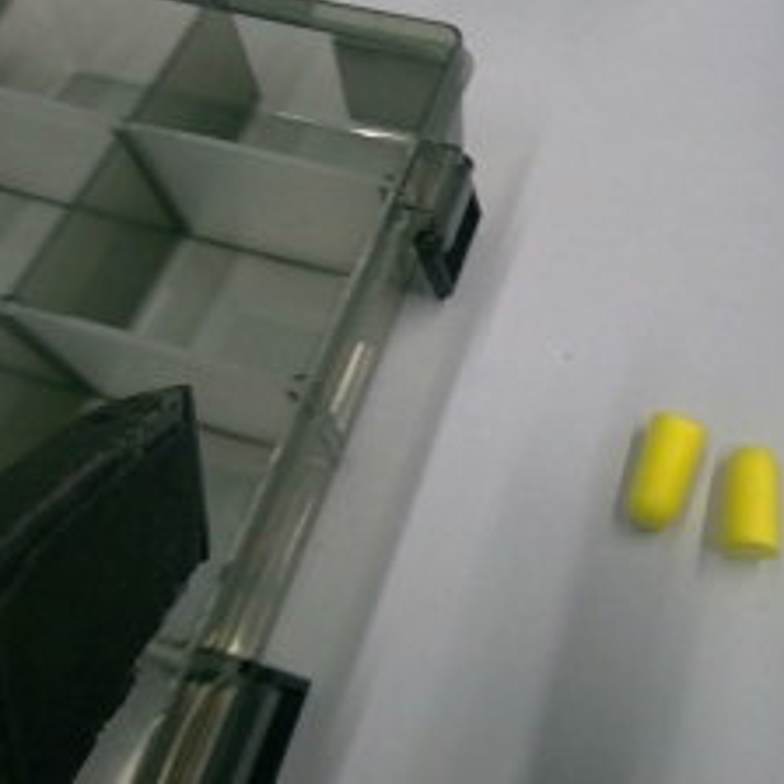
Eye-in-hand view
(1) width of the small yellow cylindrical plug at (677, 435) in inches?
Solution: 0.5 in.
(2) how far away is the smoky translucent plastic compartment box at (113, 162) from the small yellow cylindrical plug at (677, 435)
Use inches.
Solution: 5.5 in.
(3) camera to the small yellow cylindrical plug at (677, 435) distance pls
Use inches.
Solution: 6.7 in.
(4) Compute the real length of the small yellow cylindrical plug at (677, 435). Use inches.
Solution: 1.0 in.
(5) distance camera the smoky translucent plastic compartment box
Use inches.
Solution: 6.6 in.
